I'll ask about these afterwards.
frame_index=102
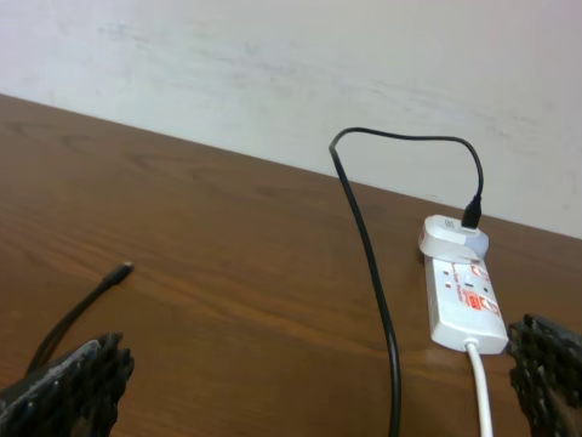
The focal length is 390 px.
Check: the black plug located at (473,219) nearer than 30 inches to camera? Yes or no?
Yes
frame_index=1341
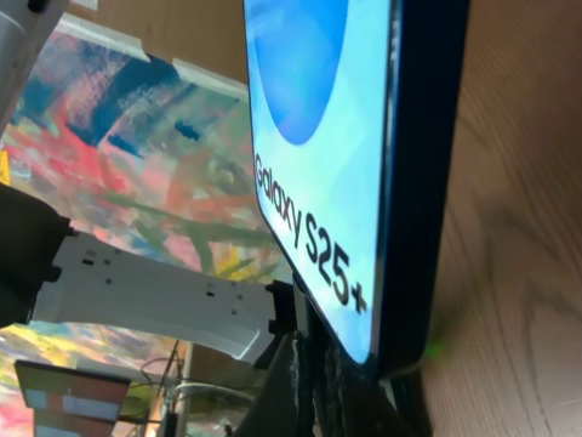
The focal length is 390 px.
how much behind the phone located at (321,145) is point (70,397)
58.1 inches
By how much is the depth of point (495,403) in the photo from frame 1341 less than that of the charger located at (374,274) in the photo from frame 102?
3.6 inches
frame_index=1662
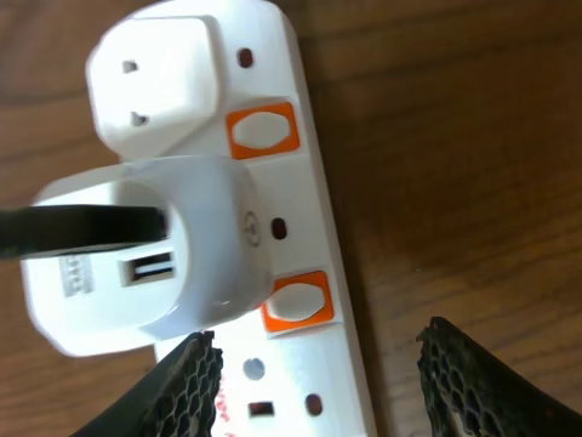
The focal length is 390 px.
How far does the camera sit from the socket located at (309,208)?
4.8 inches
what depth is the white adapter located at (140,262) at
3.9 inches
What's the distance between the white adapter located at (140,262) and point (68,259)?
0.8 inches
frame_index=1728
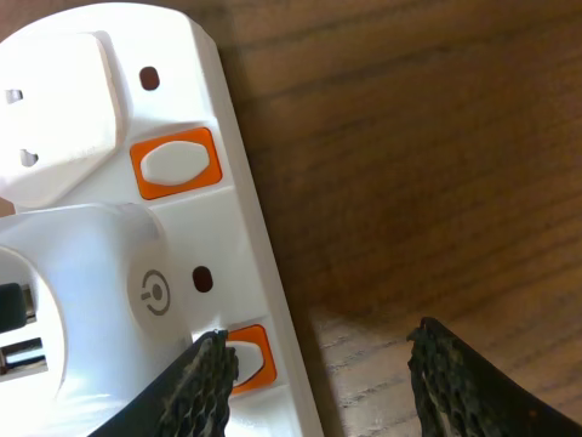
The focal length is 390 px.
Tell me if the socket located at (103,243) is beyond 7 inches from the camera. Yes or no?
No
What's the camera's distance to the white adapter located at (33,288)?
2.9 inches
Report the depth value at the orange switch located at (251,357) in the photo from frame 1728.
4.1 inches
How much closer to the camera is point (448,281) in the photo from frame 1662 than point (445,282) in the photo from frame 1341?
11.0 inches
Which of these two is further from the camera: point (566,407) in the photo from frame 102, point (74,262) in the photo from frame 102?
Point (74,262) in the photo from frame 102
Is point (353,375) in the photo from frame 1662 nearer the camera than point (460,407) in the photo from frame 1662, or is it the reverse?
Point (460,407) in the photo from frame 1662
